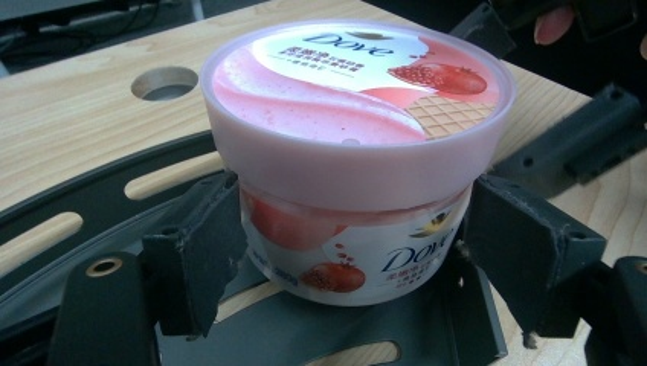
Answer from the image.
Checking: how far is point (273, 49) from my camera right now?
10.1cm
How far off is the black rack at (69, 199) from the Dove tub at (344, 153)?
13.6cm
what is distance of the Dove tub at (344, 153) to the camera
6.8cm
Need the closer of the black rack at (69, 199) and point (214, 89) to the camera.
Point (214, 89)
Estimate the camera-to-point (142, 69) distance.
27.0cm
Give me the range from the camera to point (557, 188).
10.4cm
